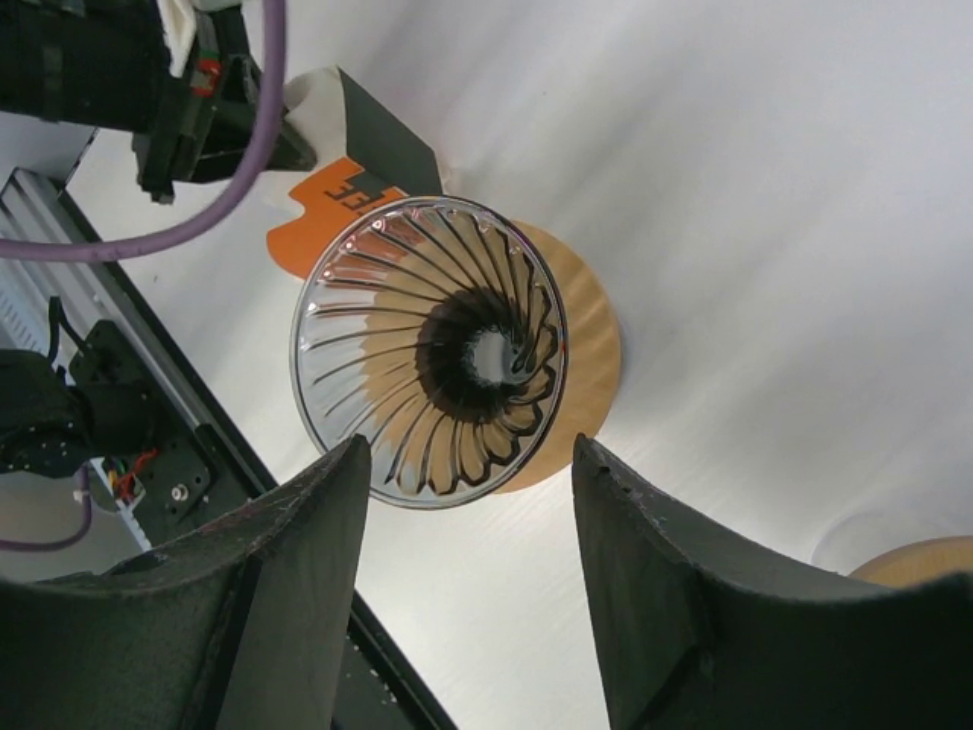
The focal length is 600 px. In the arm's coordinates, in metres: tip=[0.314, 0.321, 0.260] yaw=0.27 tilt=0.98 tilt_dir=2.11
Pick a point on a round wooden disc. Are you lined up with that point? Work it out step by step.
Round wooden disc: at (593, 326)
Spot straight below the gripper: (535, 438)
Offset right in the image ≈ 0.011 m
Offset up in the image ≈ 0.043 m
Image right, in the arm's axes = (cos(yaw), sin(yaw)) = (cos(0.27), sin(0.27)) = (0.964, 0.267)
Image up, in the arm's axes = (-sin(yaw), cos(yaw)) = (-0.267, 0.964)
Move = offset right × image right + offset up × image up = 0.011 × (0.964, 0.267) + 0.043 × (-0.267, 0.964) = (-0.001, 0.044) m
New position = tip + move = (0.314, 0.321) + (-0.001, 0.044) = (0.313, 0.365) m
Distance to move = √((-0.001)² + 0.044²) = 0.044 m
Lined up (within 0.02 m)? 0.044 ≥ 0.02, so no
